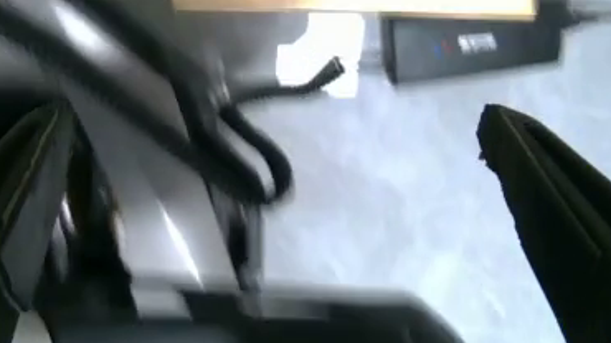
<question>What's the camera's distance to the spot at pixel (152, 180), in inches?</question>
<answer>18.9 inches.</answer>
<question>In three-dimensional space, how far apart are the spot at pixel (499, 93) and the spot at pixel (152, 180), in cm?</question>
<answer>45.9 centimeters.</answer>
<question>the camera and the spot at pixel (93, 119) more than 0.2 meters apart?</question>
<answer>Yes.</answer>
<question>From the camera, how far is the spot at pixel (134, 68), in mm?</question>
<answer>424 millimeters.</answer>
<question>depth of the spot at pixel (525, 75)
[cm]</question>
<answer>69.9 centimeters.</answer>
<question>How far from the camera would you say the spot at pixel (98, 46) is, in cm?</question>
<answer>41.0 centimeters.</answer>
